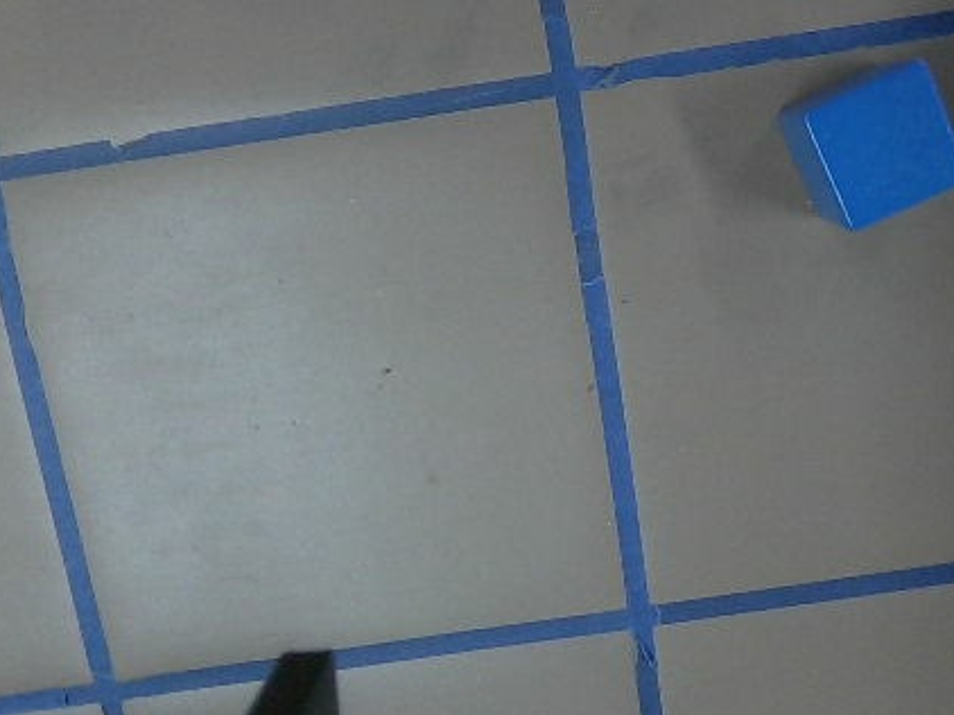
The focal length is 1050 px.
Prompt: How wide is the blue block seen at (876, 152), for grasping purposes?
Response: Around 5.7 cm

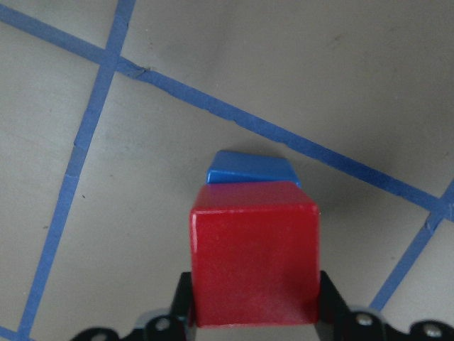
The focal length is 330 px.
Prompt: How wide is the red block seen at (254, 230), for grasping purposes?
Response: Around 4.9 cm

